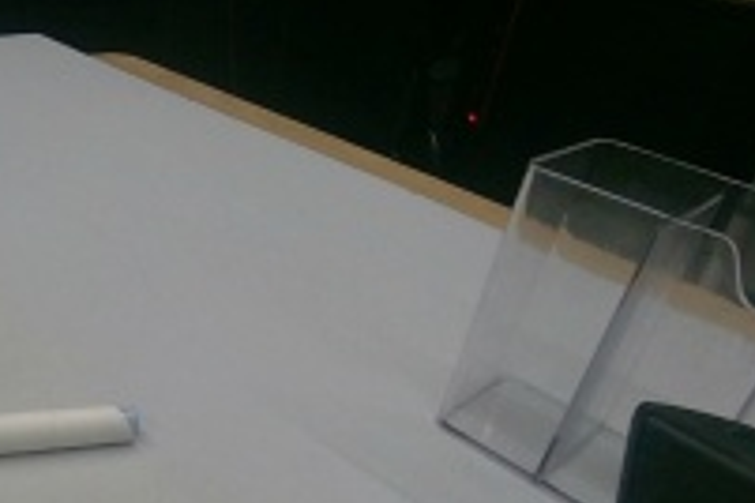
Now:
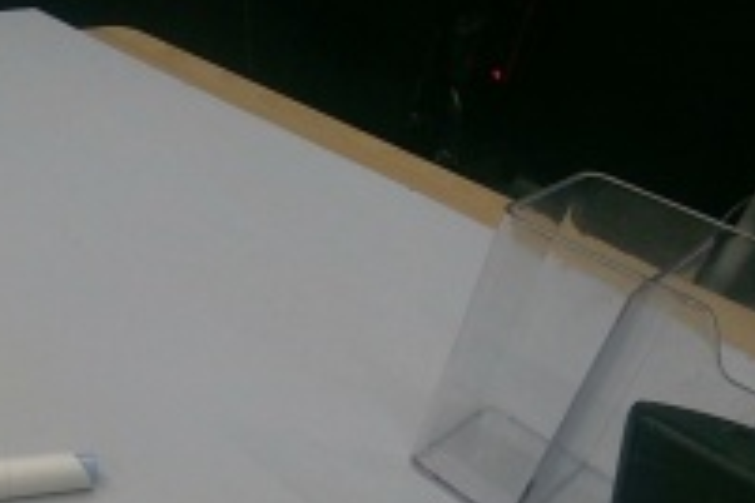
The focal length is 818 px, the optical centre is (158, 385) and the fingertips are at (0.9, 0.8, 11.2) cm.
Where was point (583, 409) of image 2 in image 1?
[597, 378]
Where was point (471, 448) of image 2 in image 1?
[493, 411]
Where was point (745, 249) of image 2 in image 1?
[749, 216]
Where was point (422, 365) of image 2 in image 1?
[439, 342]
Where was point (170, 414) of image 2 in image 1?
[203, 379]
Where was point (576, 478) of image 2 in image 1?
[596, 437]
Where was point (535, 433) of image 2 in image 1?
[553, 399]
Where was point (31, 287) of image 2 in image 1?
[58, 268]
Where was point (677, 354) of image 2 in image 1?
[680, 336]
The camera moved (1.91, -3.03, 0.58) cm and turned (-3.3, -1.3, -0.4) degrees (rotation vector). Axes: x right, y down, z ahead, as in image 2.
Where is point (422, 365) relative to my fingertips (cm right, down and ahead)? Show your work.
Match in image 1: (439, 342)
Lens distortion: small
With the camera's turn undone = (439, 342) rotated by (3.3, 1.3, 0.4) degrees = (462, 296)
Disparity in y = 296 - 365 = -69 px
Pixels from centre = 296 - 385 = -89 px
Depth = (focal length × move down - pixels from centre × move ahead) / disparity = (818 × (-3.03) - (-89) × 0.58) / (-69) = (-2478.54 - (-51.62)) / (-69) = -2426.92 / (-69) = 35.2 cm
Right of the camera = (x - centre x) × depth / focal length = (422 - 158) × 35.2 / 818 = 11.4 cm
Down from the camera = (y - centre y) × depth / focal length = (365 - 385) × 35.2 / 818 = -0.9 cm
Offset = (right, down, depth) - fingertips = (11.4, -0.9, 35.2) - (0.9, 0.8, 11.2) = (10.5, -1.7, 24.0) cm
Between the fingers? no
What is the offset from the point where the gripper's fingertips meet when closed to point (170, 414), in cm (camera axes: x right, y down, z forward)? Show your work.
Match in image 1: (203, 379)
Lens distortion: small
With the camera's turn undone = (203, 379) rotated by (3.3, 1.3, 0.4) degrees = (222, 332)
Disparity in y = 332 - 414 = -82 px
Pixels from centre = 332 - 385 = -53 px
Depth = (focal length × move down - pixels from centre × move ahead) / disparity = (818 × (-3.03) - (-53) × 0.58) / (-82) = (-2478.54 - (-30.74)) / (-82) = -2447.8 / (-82) = 29.9 cm
Right of the camera = (x - centre x) × depth / focal length = (170 - 158) × 29.9 / 818 = 0.4 cm
Down from the camera = (y - centre y) × depth / focal length = (414 - 385) × 29.9 / 818 = 1.1 cm
Offset = (right, down, depth) - fingertips = (0.4, 1.1, 29.9) - (0.9, 0.8, 11.2) = (-0.5, 0.3, 18.7) cm
Between the fingers? no
